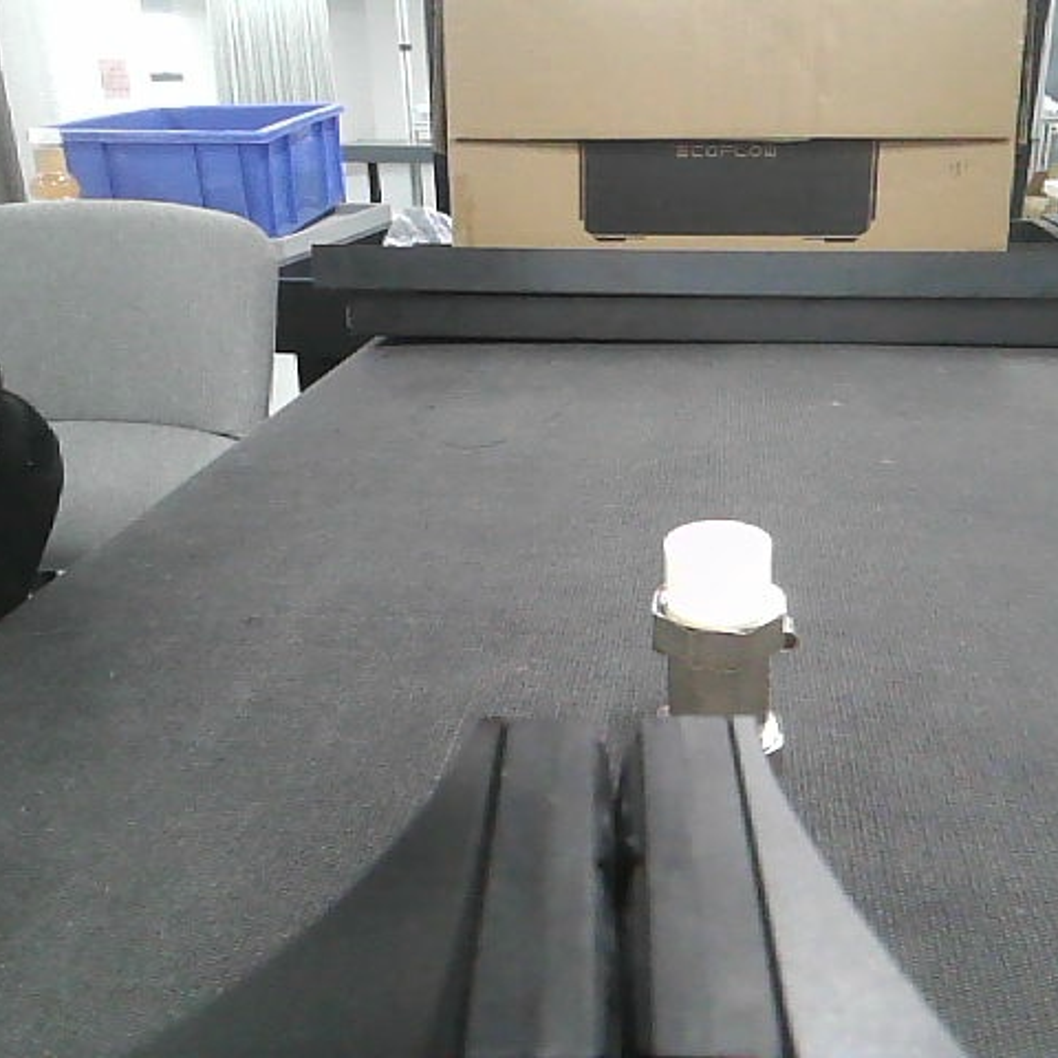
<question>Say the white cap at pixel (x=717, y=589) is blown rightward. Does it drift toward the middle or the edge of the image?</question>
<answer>The edge</answer>
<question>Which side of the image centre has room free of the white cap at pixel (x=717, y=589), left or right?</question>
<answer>Left</answer>
